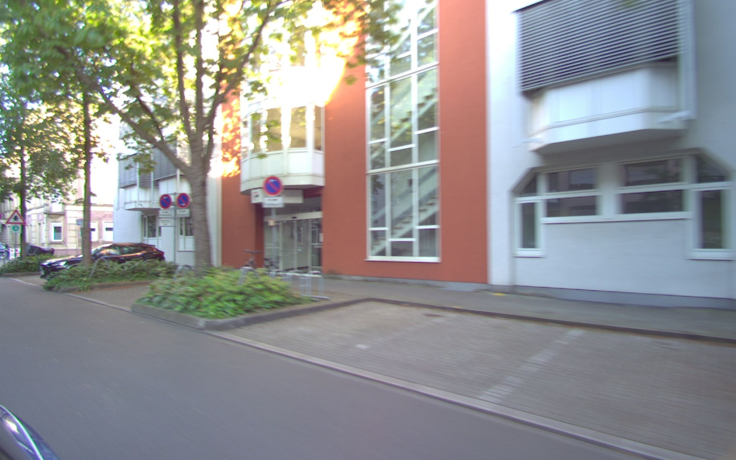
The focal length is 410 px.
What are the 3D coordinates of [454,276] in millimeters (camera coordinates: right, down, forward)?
(2428, 1260, 11553)

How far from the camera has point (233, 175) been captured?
18.7m

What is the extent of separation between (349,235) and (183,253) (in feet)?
37.5

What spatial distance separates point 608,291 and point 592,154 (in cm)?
296

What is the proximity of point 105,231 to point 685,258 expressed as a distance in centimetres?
4539

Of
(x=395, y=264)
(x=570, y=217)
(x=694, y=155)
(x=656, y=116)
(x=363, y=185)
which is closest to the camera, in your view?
(x=656, y=116)

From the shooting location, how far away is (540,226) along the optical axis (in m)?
10.2

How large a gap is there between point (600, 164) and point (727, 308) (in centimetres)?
357

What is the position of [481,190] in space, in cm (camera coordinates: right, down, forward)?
(305, -103, 1110)

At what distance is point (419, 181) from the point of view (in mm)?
14439

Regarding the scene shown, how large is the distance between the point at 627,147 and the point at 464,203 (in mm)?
3912

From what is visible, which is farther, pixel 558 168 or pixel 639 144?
pixel 558 168

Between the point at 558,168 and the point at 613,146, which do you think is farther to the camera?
the point at 558,168

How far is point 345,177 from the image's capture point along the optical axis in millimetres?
14227

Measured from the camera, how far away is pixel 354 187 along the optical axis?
13965mm

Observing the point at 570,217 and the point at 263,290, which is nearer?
the point at 263,290

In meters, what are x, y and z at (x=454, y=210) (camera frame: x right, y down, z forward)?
(2.41, -0.52, 11.60)

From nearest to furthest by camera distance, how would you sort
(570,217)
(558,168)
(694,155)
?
(694,155) → (558,168) → (570,217)

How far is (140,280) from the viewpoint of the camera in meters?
14.5

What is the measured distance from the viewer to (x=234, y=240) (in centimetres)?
1850

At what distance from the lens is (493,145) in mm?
10662

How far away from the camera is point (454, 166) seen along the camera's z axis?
11629mm

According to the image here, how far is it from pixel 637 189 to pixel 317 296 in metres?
7.67
